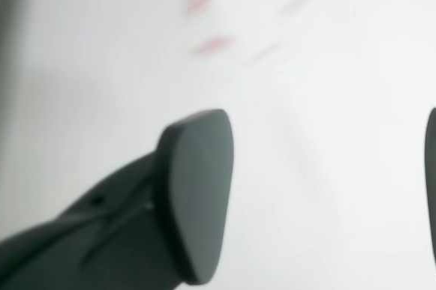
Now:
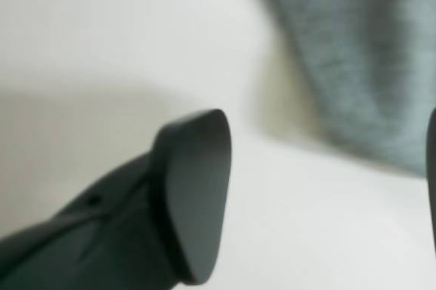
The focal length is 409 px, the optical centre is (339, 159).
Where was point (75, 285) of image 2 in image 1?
on the gripper
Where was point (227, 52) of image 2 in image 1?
out of view
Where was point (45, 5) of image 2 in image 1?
out of view
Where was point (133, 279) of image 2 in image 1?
on the gripper
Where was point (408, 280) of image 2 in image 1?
out of view
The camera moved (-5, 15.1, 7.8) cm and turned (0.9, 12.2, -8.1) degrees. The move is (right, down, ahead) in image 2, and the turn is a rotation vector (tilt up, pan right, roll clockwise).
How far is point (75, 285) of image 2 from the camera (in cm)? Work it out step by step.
Same point in image 1: it moves with the camera, so can't triangulate
Depth ≈ 6.5 cm
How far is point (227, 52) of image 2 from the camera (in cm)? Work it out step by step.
Same point in image 1: out of view, so can't triangulate
Depth ≈ 18.3 cm
